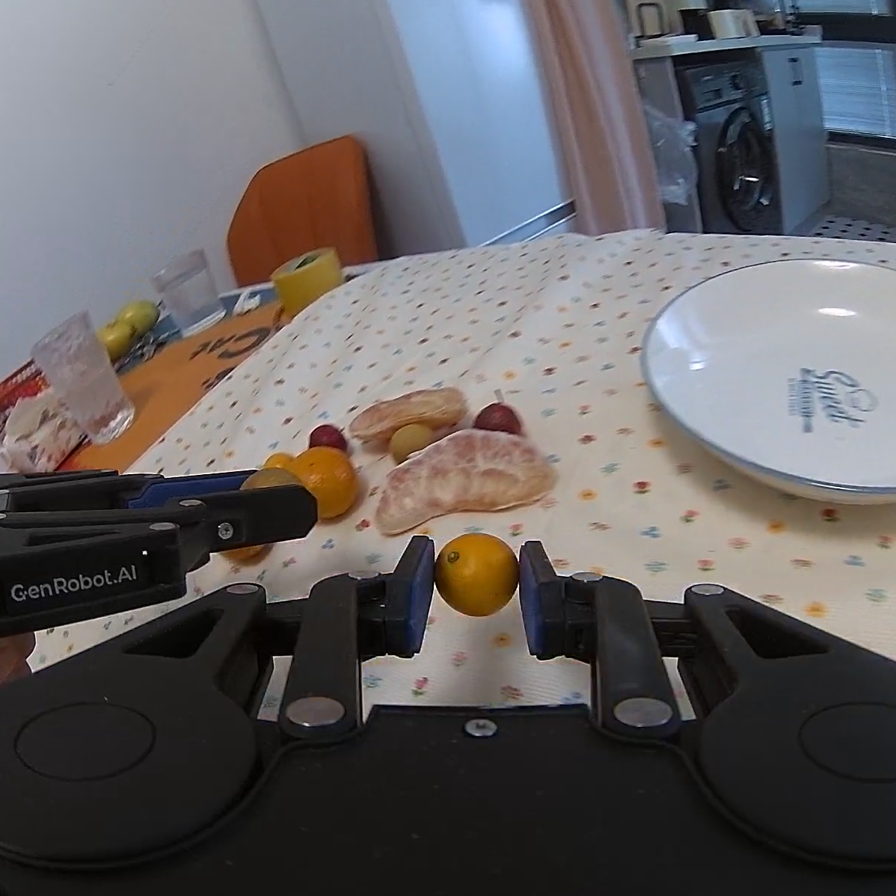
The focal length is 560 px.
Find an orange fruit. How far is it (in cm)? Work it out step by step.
Pixel: (474, 566)
Edges: (476, 533), (476, 615)
Apparent size = 615 - 533 = 82 px
True size ≈ 2.0 cm
Depth = focal length * true size / apparent size = 560 * 2.0 / 82 = 13.7 cm
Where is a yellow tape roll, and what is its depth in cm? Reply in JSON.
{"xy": [304, 280], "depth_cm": 57.8}
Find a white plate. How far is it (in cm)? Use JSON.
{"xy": [840, 381], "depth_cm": 25.8}
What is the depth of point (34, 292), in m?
0.958
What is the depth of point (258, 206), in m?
1.234
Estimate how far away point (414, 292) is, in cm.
53.2
